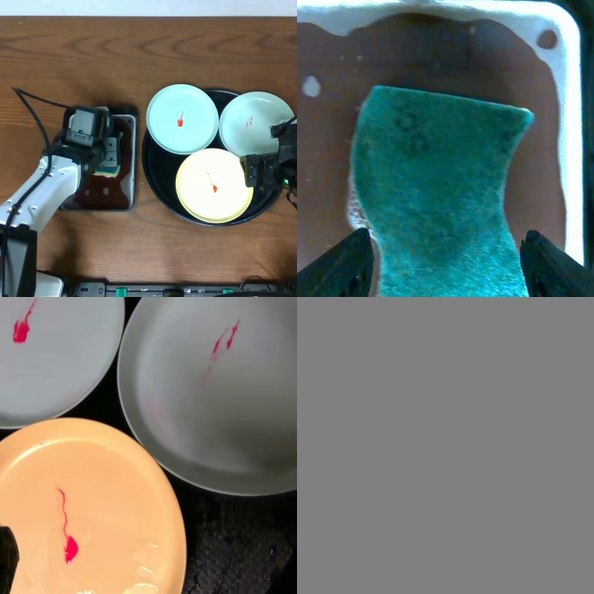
Input: The blue plates at (17, 347) — how much sideways and how much up or down to line up? In cm, please.
Output: Needs 11.9 cm left and 3.6 cm up to point at the blue plates at (17, 347).
Input: How far from the tips of my gripper is the yellow plate at (65, 521)? In cm, please.
Output: It measures 15.2 cm.
Input: Are the gripper fingertips closer than 9 cm to the tray at (248, 539)? True or false?
Output: false
Input: The blue plates at (17, 347) — how far ahead of the fingertips along the approach axis? In cm, please.
Output: 19.2 cm or so.
